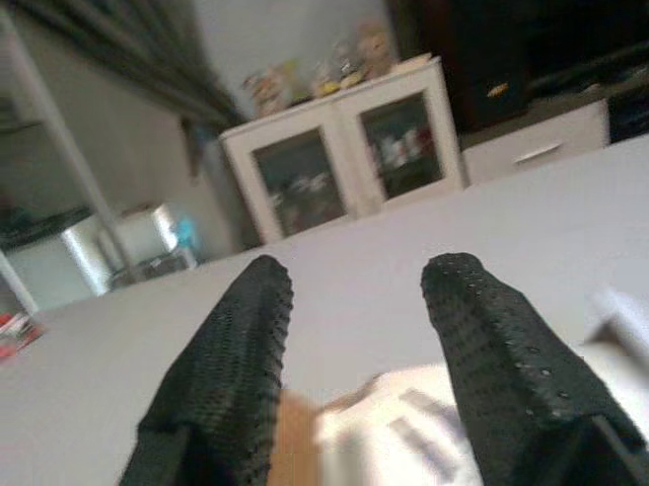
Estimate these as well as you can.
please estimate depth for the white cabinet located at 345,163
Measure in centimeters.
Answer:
About 118.8cm.
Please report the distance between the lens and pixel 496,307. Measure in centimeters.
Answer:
About 7.1cm.
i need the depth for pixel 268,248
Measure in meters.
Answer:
About 0.608m.
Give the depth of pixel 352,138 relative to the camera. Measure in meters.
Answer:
About 1.168m.
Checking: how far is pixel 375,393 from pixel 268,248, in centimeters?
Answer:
About 44.4cm.
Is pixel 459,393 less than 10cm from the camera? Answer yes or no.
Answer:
Yes.
